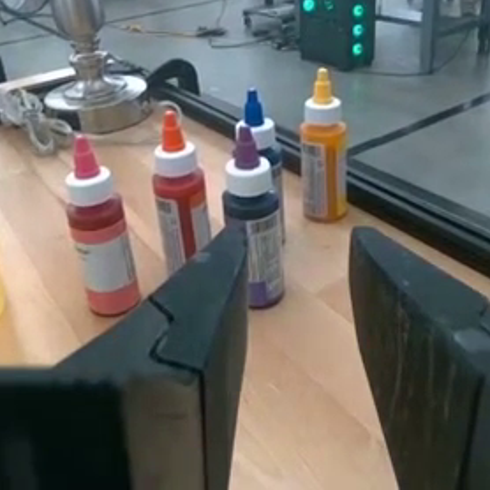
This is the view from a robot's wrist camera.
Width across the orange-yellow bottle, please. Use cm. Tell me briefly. 3.4 centimeters wide.
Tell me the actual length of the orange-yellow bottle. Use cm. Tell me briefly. I'd put the orange-yellow bottle at 12.0 centimeters.
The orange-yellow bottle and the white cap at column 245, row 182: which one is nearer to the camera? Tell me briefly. The white cap is nearer.
